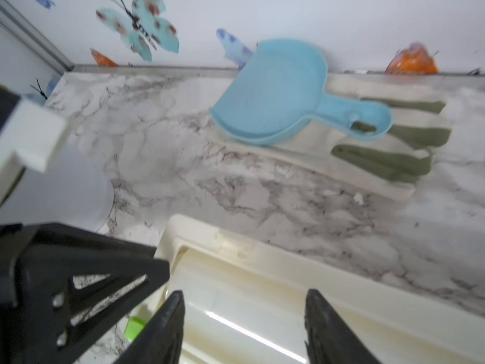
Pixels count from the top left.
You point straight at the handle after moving 4.1 inches right and 2.1 inches up.
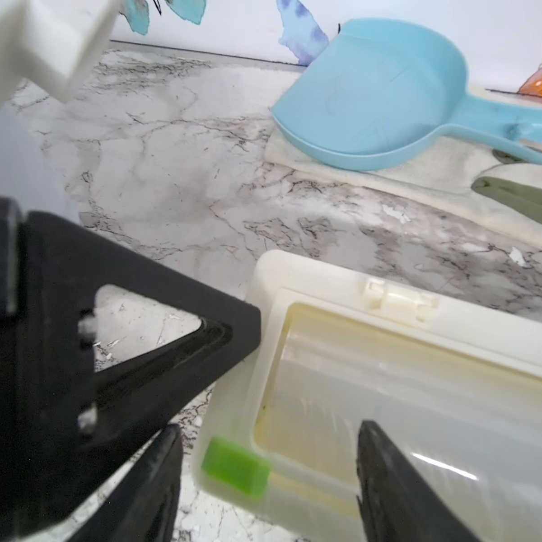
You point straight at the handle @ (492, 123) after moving 6.2 inches right and 3.1 inches up.
